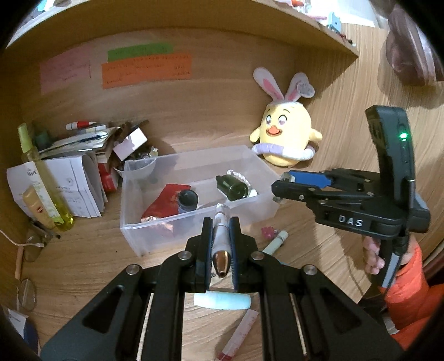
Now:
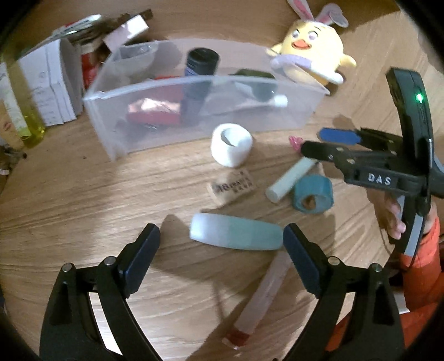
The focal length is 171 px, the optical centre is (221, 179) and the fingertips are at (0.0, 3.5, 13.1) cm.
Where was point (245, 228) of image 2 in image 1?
[226, 297]
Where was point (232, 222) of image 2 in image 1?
[218, 295]
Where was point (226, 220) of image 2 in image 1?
[214, 294]
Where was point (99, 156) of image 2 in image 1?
[128, 251]
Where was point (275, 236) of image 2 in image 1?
[245, 301]
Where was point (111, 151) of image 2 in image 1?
[137, 251]
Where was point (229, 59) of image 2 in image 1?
[214, 160]
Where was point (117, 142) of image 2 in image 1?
[142, 247]
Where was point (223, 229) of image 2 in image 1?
[212, 299]
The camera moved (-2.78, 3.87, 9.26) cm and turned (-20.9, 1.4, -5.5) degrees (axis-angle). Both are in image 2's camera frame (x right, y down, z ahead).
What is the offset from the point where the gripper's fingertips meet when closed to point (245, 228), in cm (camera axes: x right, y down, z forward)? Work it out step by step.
Match in image 1: (226, 297)
Lens distortion: too large to triangulate
Estimated depth ≈ 12.0 cm
Right of the camera ≈ 1.8 cm
Down from the camera ≈ 3.6 cm
From the fingertips = (right, down, depth) − fingertips = (1.8, 3.6, 12.0) − (0.0, 3.5, 13.1) = (1.8, 0.1, -1.1) cm
Is that point where the fingertips would close? yes
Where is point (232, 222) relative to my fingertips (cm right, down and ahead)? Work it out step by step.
Match in image 1: (218, 295)
Lens distortion: too large to triangulate
Estimated depth ≈ 12.1 cm
Right of the camera ≈ 0.8 cm
Down from the camera ≈ 3.2 cm
From the fingertips = (right, down, depth) − fingertips = (0.8, 3.2, 12.1) − (0.0, 3.5, 13.1) = (0.8, -0.3, -1.0) cm
Is that point where the fingertips would close? yes
